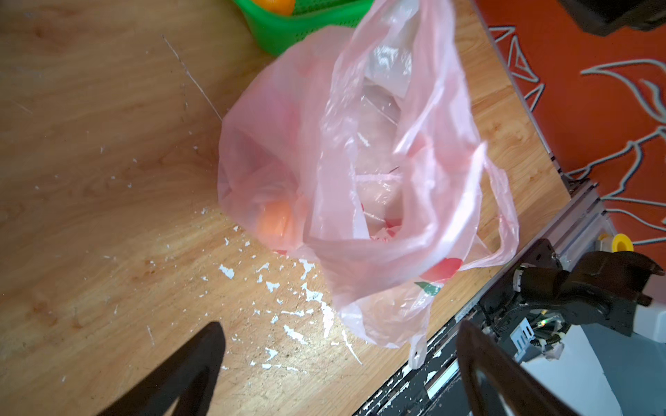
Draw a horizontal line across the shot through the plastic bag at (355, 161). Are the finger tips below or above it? below
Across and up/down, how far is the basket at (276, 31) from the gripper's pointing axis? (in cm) left: 6.3 cm, up: 12.7 cm
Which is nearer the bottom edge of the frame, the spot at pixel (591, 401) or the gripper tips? the spot at pixel (591, 401)
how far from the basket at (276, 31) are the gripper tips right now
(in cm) ~27.8 cm
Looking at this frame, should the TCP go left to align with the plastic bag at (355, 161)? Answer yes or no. no
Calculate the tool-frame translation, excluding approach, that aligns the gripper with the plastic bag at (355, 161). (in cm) right: 1.2 cm, up: 4.5 cm
